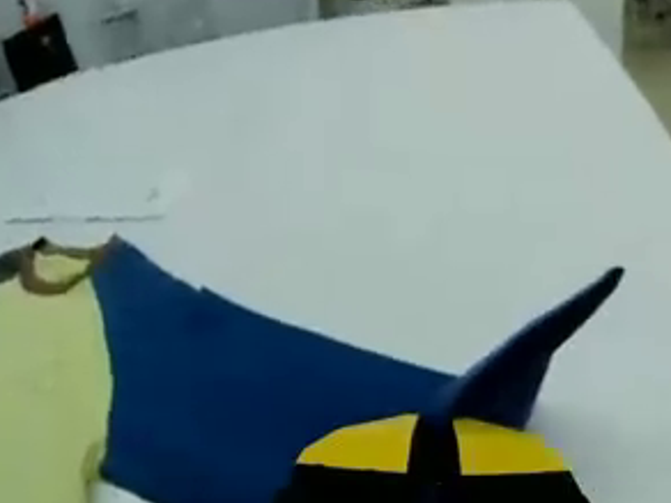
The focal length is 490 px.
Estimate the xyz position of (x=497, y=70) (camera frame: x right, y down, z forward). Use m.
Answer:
(0.184, -0.209, 0.510)

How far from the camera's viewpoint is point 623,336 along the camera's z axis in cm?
22.2

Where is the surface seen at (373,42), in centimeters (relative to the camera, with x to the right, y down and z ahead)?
(5.0, -31.1, 68.0)

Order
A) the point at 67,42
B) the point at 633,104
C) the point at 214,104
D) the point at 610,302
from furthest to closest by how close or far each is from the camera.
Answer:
the point at 67,42 → the point at 214,104 → the point at 633,104 → the point at 610,302

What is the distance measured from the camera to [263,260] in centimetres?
34.7

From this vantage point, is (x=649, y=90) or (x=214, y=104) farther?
(x=649, y=90)

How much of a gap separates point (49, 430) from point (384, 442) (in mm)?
267

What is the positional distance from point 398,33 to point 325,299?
54.7 cm

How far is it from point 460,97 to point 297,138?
0.17 m

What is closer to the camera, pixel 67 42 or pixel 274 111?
pixel 274 111

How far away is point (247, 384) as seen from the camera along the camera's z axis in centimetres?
26.3

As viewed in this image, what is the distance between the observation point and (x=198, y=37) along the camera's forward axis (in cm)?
102.1

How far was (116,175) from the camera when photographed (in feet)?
1.73

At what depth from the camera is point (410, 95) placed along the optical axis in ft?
1.66

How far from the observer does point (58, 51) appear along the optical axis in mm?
2465

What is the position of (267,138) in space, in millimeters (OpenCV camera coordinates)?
(-73, -116, 498)

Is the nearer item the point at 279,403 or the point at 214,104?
the point at 279,403

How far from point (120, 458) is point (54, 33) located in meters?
3.05

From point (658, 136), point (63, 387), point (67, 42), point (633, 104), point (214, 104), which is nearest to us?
point (63, 387)

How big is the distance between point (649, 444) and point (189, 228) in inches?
14.24

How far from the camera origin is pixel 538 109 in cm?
42.2

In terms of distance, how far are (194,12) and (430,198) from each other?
90.5 cm

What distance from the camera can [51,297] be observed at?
36.4 centimetres
